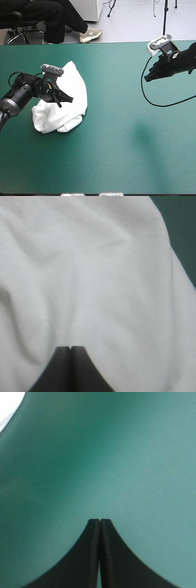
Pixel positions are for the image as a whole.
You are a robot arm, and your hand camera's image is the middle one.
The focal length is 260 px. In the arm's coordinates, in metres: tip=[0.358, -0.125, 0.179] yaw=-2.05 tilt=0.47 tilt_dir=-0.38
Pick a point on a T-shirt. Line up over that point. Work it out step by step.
T-shirt: pixel (77, 272)
Spot straight below the gripper: (78, 346)
Gap right in the picture ≈ 0.002 m
Gap up in the picture ≈ 0.057 m
Picture right, in the arm's axes = (cos(yaw), sin(yaw)) = (cos(-2.05), sin(-2.05)) = (-0.461, -0.887)
Picture up, in the arm's axes = (-sin(yaw), cos(yaw)) = (0.887, -0.461)
Move = gap right × picture right + gap up × picture up = 0.002 × (-0.461, -0.887) + 0.057 × (0.887, -0.461) = (0.050, -0.028) m
Goal = tip + move = (0.358, -0.125) + (0.050, -0.028) = (0.408, -0.153) m
Distance to move = √(0.050² + (-0.028)²) = 0.057 m
Lined up before moving (within 0.02 m)? 0.057 ≥ 0.02, so no
